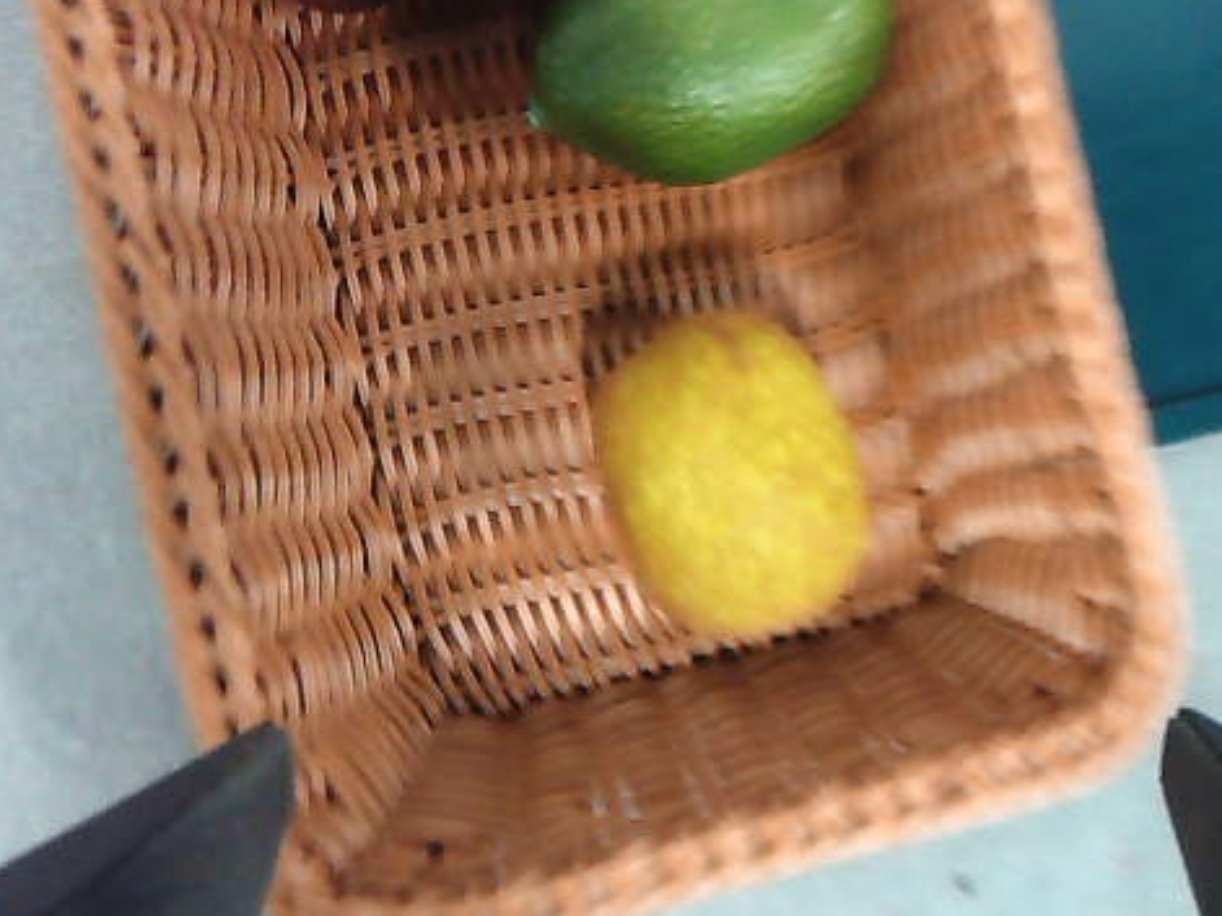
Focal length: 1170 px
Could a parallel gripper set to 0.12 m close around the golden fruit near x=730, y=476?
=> yes
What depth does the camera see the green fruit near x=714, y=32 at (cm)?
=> I'd estimate 24.1 cm.
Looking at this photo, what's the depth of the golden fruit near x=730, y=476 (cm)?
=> About 23.9 cm.
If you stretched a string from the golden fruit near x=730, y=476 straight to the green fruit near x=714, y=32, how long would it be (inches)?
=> About 3.6 in.
